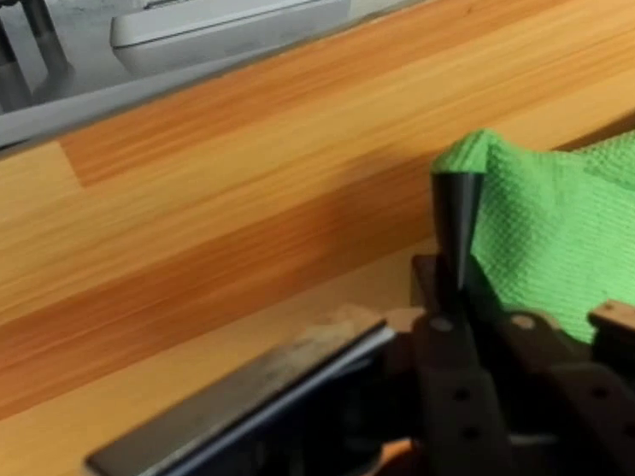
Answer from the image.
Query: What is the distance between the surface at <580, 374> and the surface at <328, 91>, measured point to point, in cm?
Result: 12.3 centimetres
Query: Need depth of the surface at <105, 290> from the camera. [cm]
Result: 20.5 centimetres
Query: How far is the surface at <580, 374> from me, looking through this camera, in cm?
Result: 10.2 centimetres
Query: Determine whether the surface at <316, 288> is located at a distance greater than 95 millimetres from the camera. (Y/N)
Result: Y
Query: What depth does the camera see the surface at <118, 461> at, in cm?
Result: 8.7 centimetres
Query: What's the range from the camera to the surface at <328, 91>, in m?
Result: 0.196 metres
